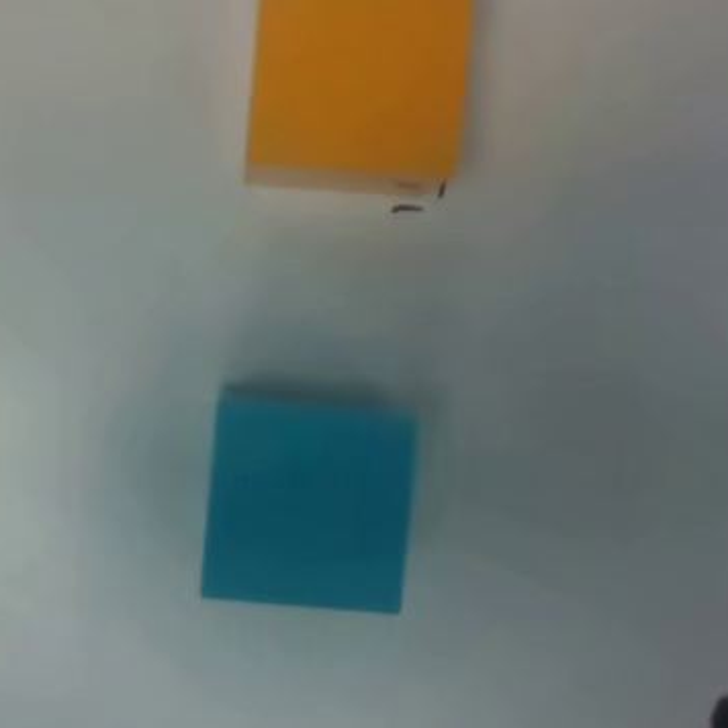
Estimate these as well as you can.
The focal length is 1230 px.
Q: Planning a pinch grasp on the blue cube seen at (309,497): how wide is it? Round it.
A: roughly 4 centimetres
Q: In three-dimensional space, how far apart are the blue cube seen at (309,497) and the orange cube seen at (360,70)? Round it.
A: roughly 8 centimetres
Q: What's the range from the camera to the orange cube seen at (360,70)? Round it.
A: roughly 23 centimetres
